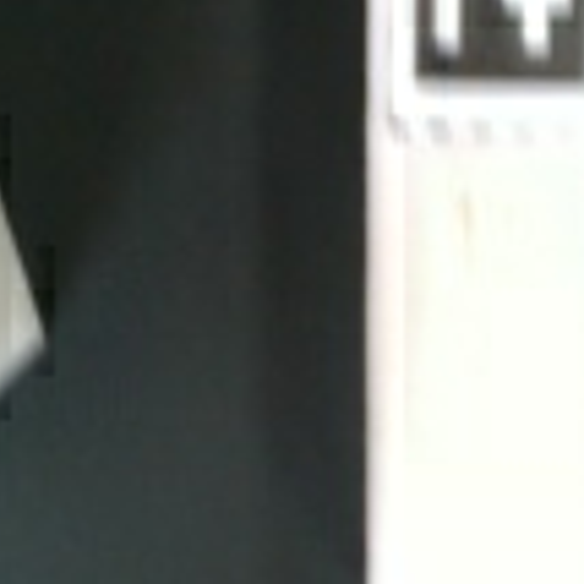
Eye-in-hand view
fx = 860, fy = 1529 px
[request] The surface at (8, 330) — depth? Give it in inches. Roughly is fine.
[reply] 5 inches.
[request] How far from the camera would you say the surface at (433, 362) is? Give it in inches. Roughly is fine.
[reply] 4 inches.
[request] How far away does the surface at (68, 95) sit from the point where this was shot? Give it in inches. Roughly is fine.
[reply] 5 inches.
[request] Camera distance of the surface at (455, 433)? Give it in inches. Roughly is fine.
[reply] 4 inches.
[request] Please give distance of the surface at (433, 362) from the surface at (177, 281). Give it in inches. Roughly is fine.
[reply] 2 inches.
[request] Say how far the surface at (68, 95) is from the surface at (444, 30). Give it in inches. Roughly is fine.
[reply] 2 inches.
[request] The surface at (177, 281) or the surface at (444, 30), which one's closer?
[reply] The surface at (444, 30).
